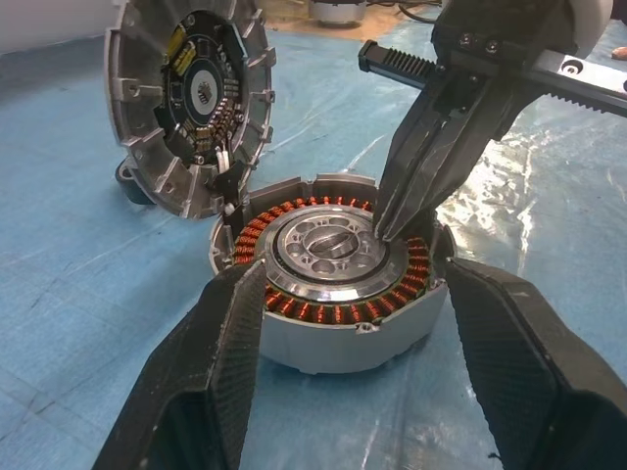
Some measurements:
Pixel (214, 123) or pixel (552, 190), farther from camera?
My answer is pixel (552, 190).
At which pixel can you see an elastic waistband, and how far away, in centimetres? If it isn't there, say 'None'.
None
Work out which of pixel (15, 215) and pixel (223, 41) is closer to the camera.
Should be pixel (223, 41).
